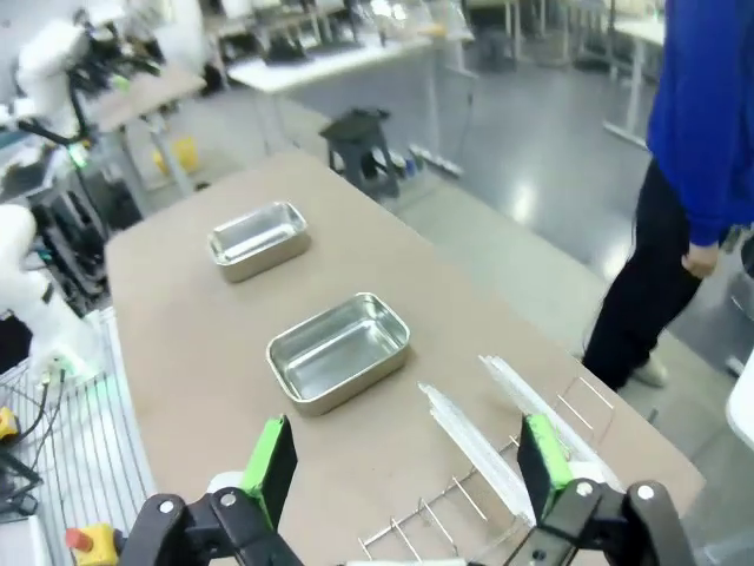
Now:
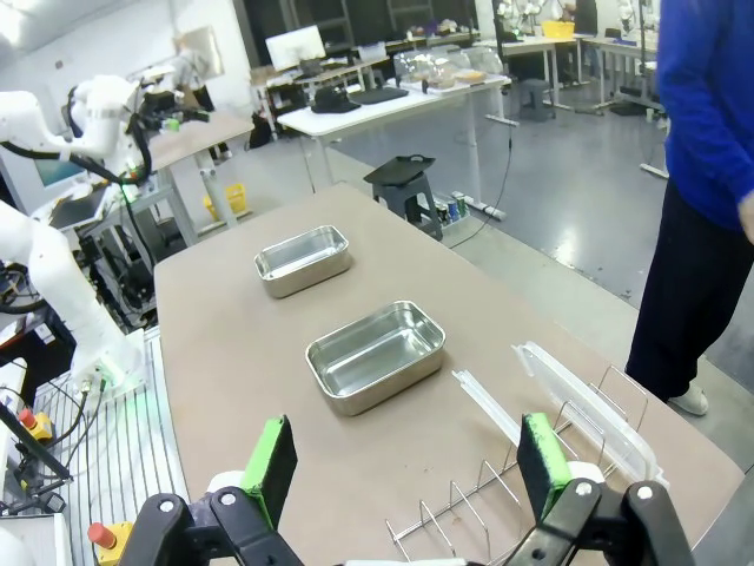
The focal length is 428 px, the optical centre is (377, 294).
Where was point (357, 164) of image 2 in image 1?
[311, 114]
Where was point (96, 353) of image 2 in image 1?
[53, 342]
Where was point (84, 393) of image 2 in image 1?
[44, 384]
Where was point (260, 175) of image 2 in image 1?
[212, 127]
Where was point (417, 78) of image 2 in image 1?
[375, 30]
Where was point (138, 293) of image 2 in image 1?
[92, 259]
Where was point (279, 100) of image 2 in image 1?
[231, 49]
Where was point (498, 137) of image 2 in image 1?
[457, 89]
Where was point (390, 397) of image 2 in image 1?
[354, 395]
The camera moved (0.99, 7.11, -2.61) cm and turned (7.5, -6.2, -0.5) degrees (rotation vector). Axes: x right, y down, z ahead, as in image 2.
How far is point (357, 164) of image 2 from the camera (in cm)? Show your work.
In image 1: (311, 114)
Lens distortion: too large to triangulate
Depth: about 373.2 cm
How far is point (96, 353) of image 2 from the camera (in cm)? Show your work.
In image 1: (53, 342)
Lens distortion: too large to triangulate
Depth: about 85.2 cm
